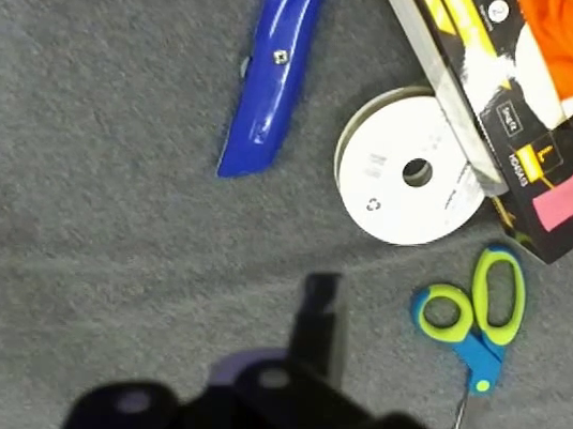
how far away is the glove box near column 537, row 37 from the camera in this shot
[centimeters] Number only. 40.3
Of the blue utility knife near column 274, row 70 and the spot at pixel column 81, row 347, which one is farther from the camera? spot at pixel column 81, row 347
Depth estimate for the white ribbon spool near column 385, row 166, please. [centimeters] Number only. 48.6
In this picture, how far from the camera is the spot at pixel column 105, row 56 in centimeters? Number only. 46.7
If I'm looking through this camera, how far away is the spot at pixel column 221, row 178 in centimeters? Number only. 50.5
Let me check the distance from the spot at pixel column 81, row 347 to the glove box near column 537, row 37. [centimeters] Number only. 35.6
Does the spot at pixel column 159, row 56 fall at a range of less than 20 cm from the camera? no
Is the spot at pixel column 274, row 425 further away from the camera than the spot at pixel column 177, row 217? no
